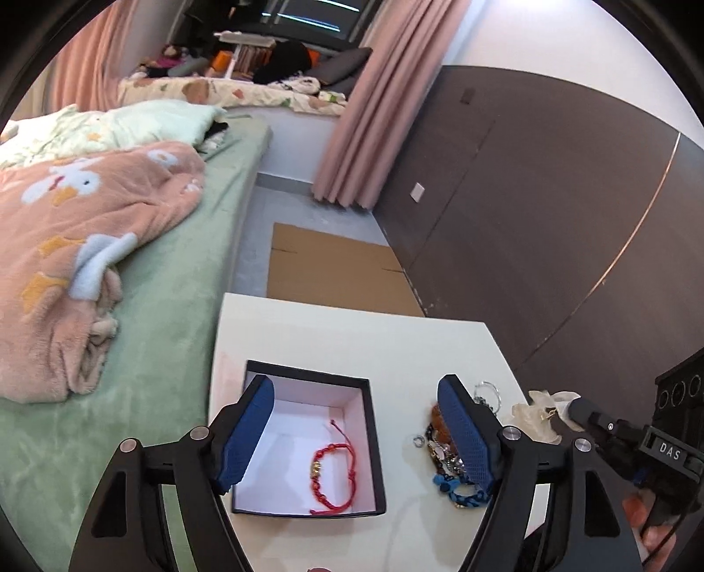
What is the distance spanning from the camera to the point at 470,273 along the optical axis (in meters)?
0.951

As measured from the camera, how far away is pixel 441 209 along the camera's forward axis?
114.4cm

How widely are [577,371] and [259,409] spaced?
76.7 centimetres

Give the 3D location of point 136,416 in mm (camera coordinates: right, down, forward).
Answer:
(-190, 96, 164)

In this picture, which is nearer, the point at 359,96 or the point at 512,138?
the point at 512,138

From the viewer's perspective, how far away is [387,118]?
125.0cm

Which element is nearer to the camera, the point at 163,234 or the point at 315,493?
the point at 315,493

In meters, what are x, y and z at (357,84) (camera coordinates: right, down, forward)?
(0.016, -1.202, 1.105)

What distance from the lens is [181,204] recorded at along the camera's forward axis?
373 mm

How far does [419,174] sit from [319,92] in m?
0.816

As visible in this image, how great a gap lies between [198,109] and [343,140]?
2.913ft

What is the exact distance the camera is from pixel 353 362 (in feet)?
1.004

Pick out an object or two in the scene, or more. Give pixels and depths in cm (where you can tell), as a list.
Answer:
- white table (352, 335): 33.5 cm
- red cord bracelet (333, 478)
- dark wood wall (550, 211): 63.3 cm
- green bed (167, 308): 25.6 cm
- black box (372, 445): 18.6 cm
- pink blanket (75, 247)

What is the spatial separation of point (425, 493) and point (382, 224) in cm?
160.3

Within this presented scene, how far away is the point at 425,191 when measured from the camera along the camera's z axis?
4.134 ft

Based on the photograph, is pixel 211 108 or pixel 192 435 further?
pixel 211 108

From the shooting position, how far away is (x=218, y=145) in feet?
2.105

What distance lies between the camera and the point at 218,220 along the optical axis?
1.377 ft
